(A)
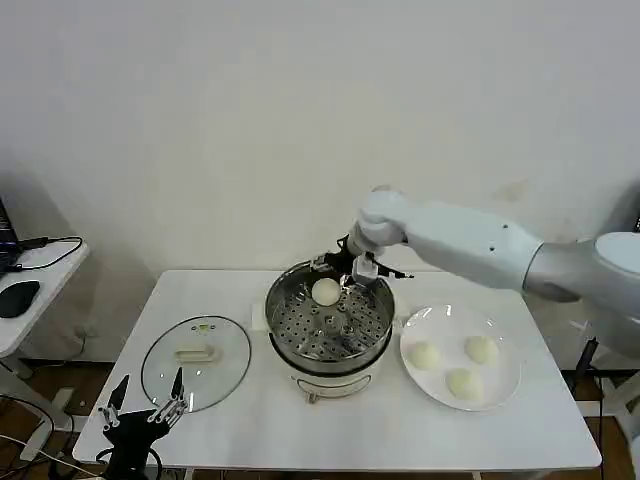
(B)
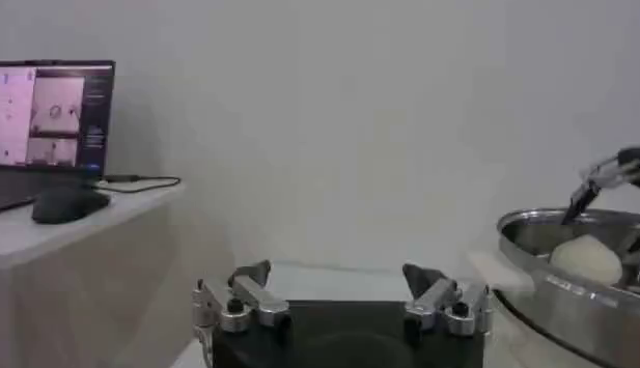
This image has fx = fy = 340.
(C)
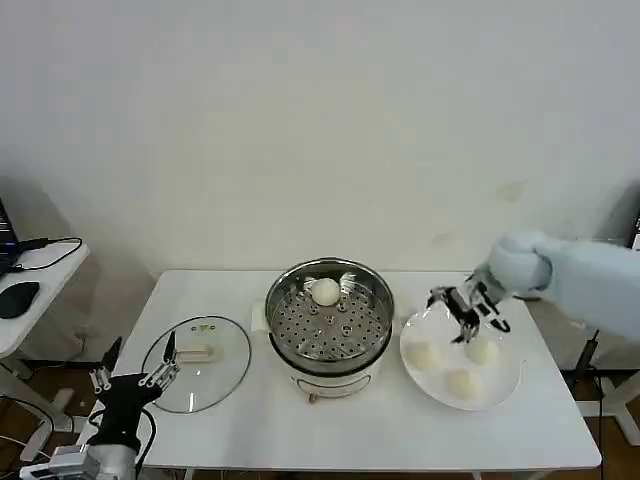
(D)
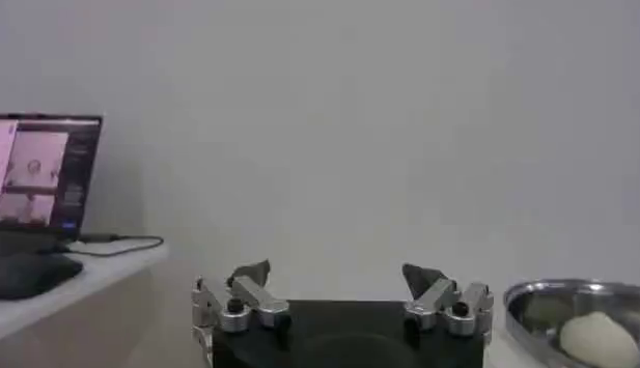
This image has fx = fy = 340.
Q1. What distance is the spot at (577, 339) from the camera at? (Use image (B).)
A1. approximately 29.5 centimetres

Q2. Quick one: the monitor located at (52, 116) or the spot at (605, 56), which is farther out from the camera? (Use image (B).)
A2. the monitor located at (52, 116)

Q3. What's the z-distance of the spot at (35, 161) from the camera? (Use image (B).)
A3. approximately 74.8 centimetres

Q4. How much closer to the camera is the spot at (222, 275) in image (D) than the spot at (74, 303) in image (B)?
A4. 25.9 centimetres

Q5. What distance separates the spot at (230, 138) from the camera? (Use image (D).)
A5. approximately 75.2 centimetres

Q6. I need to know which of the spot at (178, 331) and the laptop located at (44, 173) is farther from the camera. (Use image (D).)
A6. the spot at (178, 331)

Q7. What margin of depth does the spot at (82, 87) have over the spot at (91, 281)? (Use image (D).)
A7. approximately 32.1 centimetres

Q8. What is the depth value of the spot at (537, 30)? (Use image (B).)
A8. approximately 60.9 centimetres

